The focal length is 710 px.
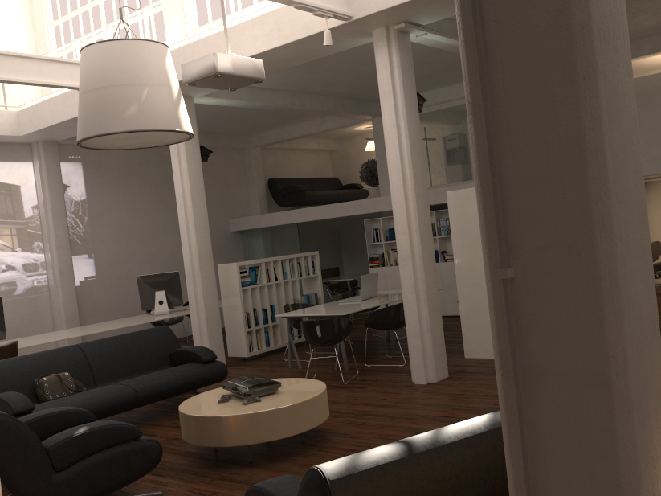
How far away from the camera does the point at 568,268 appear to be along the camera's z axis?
1.99 meters

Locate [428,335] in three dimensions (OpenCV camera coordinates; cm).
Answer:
(137, 122, 989)

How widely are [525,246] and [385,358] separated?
10324 mm

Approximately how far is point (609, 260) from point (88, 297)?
53.5 feet

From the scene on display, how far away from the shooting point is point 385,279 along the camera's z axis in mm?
17556

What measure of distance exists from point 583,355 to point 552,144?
1.98 ft

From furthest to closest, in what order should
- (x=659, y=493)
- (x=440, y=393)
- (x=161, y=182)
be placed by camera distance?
1. (x=161, y=182)
2. (x=440, y=393)
3. (x=659, y=493)

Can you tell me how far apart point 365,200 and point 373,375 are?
22.8ft

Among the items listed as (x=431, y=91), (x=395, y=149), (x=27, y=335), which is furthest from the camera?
(x=431, y=91)

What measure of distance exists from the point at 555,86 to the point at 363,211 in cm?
1531

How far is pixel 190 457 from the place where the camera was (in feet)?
25.6

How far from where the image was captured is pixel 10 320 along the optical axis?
15480 millimetres

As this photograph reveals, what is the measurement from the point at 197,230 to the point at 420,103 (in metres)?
4.94

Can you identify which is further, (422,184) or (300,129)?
(300,129)

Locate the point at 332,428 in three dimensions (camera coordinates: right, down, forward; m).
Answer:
(0.03, 2.09, 8.28)

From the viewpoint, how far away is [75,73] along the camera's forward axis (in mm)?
11584

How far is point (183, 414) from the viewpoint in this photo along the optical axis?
295 inches

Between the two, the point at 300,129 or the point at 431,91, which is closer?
the point at 431,91

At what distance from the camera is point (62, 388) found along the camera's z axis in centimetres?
933

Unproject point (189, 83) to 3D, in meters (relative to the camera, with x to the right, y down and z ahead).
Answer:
(-1.49, -1.74, 7.61)

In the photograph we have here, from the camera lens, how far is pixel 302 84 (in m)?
14.5

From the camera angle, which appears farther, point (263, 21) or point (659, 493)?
point (263, 21)

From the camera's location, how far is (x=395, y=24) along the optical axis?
32.1 ft
